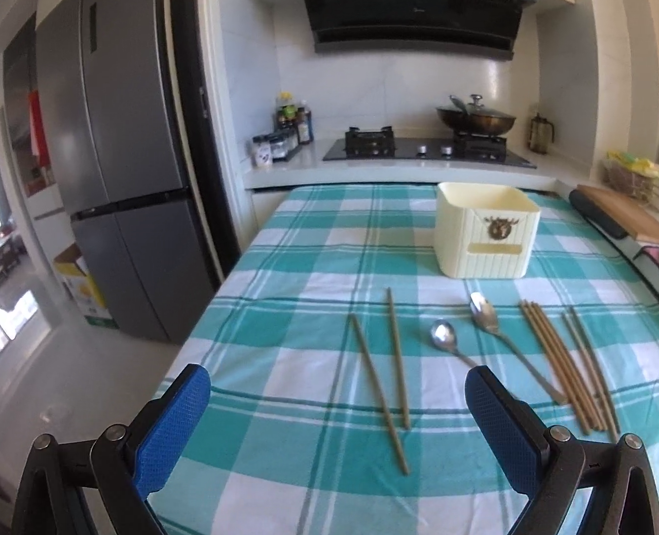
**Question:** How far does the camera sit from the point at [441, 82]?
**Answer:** 113.1 cm

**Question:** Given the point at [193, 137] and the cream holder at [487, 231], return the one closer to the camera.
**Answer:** the cream holder at [487, 231]

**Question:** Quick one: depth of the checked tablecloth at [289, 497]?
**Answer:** 21.1 cm

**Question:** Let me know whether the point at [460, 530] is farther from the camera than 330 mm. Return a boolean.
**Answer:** false

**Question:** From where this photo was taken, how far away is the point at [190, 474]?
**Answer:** 22.8 cm

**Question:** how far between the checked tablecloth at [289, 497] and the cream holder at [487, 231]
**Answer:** 42.3 cm

